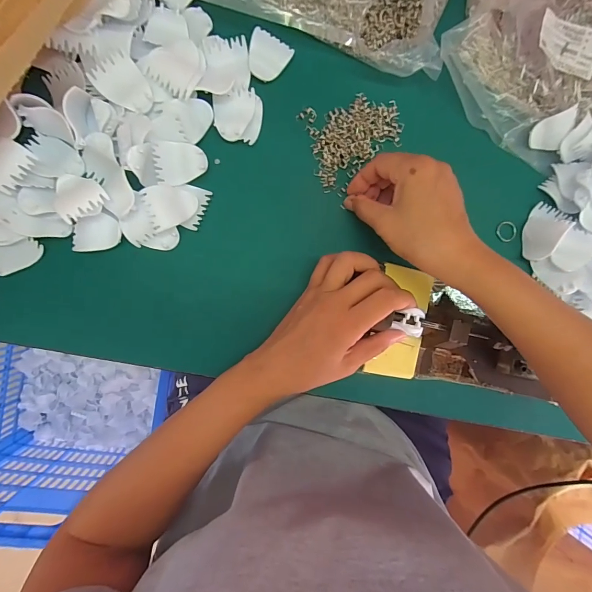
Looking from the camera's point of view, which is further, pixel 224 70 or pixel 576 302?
pixel 576 302

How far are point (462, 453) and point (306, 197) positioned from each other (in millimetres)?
584

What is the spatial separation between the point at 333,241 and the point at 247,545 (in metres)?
0.253

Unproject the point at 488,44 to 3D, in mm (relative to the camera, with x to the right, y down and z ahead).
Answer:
(193, -252, 341)

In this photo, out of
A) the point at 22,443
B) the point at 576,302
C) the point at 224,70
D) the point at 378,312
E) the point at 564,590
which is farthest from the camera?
the point at 22,443

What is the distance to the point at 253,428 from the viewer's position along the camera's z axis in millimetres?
401

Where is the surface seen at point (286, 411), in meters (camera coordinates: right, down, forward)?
(-0.012, 0.147, 0.433)

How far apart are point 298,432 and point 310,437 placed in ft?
0.048

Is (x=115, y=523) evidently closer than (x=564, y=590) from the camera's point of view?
Yes

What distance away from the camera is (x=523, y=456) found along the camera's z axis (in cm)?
54.0

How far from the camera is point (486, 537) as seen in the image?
1.796ft

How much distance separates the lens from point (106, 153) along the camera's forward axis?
11.50 inches

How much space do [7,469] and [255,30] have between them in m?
1.022

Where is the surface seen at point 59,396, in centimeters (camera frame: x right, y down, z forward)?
(-62.1, 26.5, 89.5)

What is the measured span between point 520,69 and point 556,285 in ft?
0.726

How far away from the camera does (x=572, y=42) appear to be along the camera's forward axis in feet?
1.128

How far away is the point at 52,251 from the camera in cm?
30.5

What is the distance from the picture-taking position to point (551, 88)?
1.129 feet

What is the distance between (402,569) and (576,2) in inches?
21.09

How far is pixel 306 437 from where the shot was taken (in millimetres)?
378

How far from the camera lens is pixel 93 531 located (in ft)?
0.881

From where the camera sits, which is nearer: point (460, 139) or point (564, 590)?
point (460, 139)

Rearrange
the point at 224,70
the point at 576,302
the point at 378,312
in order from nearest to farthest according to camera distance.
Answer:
1. the point at 378,312
2. the point at 224,70
3. the point at 576,302
